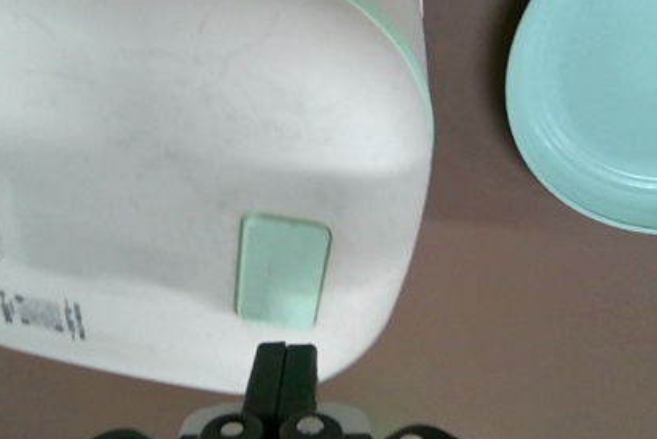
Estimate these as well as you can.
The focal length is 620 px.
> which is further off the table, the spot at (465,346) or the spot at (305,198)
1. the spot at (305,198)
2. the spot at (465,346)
1
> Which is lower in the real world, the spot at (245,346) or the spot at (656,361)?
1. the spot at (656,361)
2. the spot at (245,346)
1
